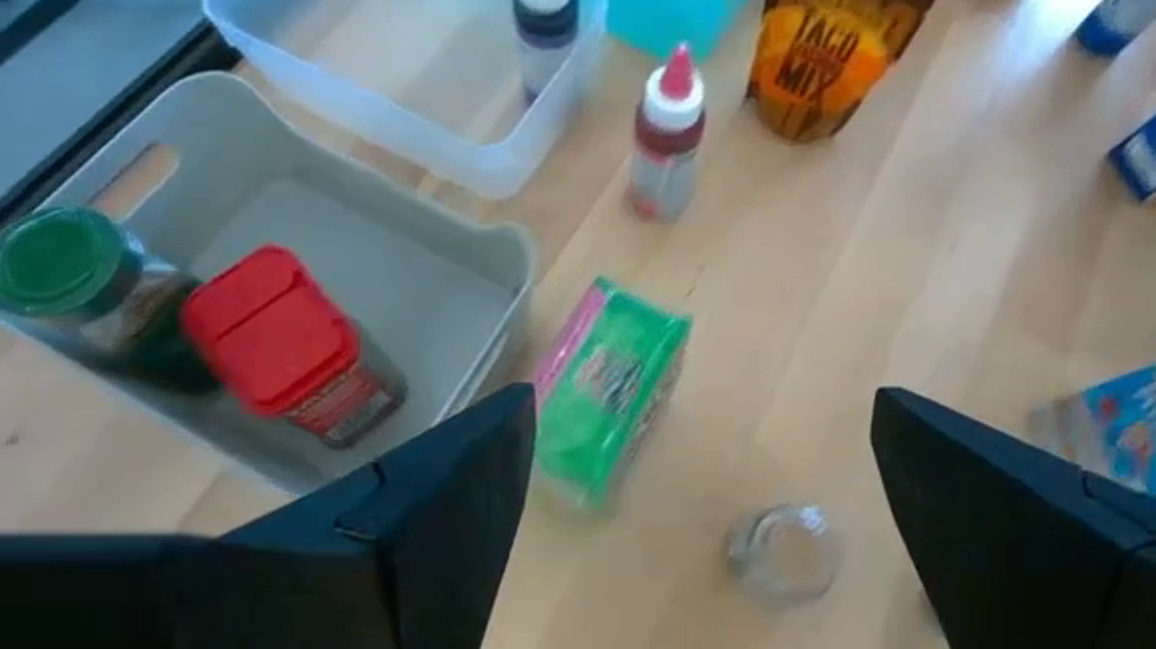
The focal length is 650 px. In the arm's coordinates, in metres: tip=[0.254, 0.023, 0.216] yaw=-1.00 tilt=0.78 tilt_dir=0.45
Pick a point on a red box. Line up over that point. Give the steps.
Red box: at (283, 341)
Spot straight below the gripper: (610, 531)
Gap right in the picture ≈ -0.136 m
Gap up in the picture ≈ 0.061 m
Picture right, in the arm's axes = (cos(yaw), sin(yaw)) = (cos(-1.00), sin(-1.00)) = (0.540, -0.841)
Picture up, in the arm's axes = (-sin(yaw), cos(yaw)) = (0.841, 0.540)
Move = gap right × picture right + gap up × picture up = -0.136 × (0.540, -0.841) + 0.061 × (0.841, 0.540) = (-0.022, 0.147) m
Goal = tip + move = (0.254, 0.023) + (-0.022, 0.147) = (0.232, 0.170) m
Length of the move = √((-0.022)² + 0.147²) = 0.149 m
Lined up before the move (within 0.02 m)? 0.149 ≥ 0.02, so no
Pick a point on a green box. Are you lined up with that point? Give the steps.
Green box: at (605, 385)
Spot straight below the gripper: (610, 531)
Gap right in the picture ≈ -0.012 m
Gap up in the picture ≈ 0.035 m
Picture right, in the arm's axes = (cos(yaw), sin(yaw)) = (cos(-1.00), sin(-1.00)) = (0.540, -0.841)
Picture up, in the arm's axes = (-sin(yaw), cos(yaw)) = (0.841, 0.540)
Move = gap right × picture right + gap up × picture up = -0.012 × (0.540, -0.841) + 0.035 × (0.841, 0.540) = (0.023, 0.029) m
Goal = tip + move = (0.254, 0.023) + (0.023, 0.029) = (0.277, 0.052) m
Length of the move = √(0.023² + 0.029²) = 0.037 m
Lined up (within 0.02 m)? 0.037 ≥ 0.02, so no
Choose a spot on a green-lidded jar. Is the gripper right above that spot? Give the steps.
Green-lidded jar: at (74, 279)
Spot straight below the gripper: (610, 531)
Gap right in the picture ≈ -0.200 m
Gap up in the picture ≈ 0.072 m
Picture right, in the arm's axes = (cos(yaw), sin(yaw)) = (cos(-1.00), sin(-1.00)) = (0.540, -0.841)
Picture up, in the arm's axes = (-sin(yaw), cos(yaw)) = (0.841, 0.540)
Move = gap right × picture right + gap up × picture up = -0.200 × (0.540, -0.841) + 0.072 × (0.841, 0.540) = (-0.047, 0.207) m
Goal = tip + move = (0.254, 0.023) + (-0.047, 0.207) = (0.207, 0.230) m
Length of the move = √((-0.047)² + 0.207²) = 0.212 m
Lined up (within 0.02 m)? 0.212 ≥ 0.02, so no
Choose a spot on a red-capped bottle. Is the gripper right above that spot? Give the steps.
Red-capped bottle: at (667, 126)
Spot straight below the gripper: (610, 531)
Gap right in the picture ≈ 0.015 m
Gap up in the picture ≈ 0.172 m
Picture right, in the arm's axes = (cos(yaw), sin(yaw)) = (cos(-1.00), sin(-1.00)) = (0.540, -0.841)
Picture up, in the arm's axes = (-sin(yaw), cos(yaw)) = (0.841, 0.540)
Move = gap right × picture right + gap up × picture up = 0.015 × (0.540, -0.841) + 0.172 × (0.841, 0.540) = (0.153, 0.080) m
Goal = tip + move = (0.254, 0.023) + (0.153, 0.080) = (0.407, 0.103) m
Length of the move = √(0.153² + 0.080²) = 0.173 m
Lined up (within 0.02 m)? 0.173 ≥ 0.02, so no
